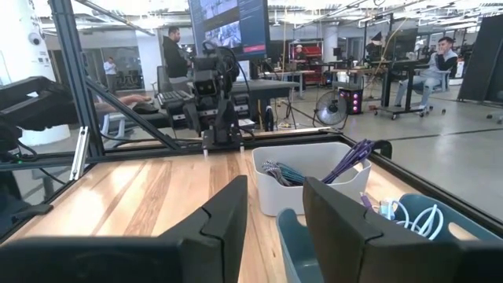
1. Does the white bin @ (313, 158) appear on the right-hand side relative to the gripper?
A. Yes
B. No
A
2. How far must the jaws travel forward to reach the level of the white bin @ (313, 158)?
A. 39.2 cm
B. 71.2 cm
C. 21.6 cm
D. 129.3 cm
A
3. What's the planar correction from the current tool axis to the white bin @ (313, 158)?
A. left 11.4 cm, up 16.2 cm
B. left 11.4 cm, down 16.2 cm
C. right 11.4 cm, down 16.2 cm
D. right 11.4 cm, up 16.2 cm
C
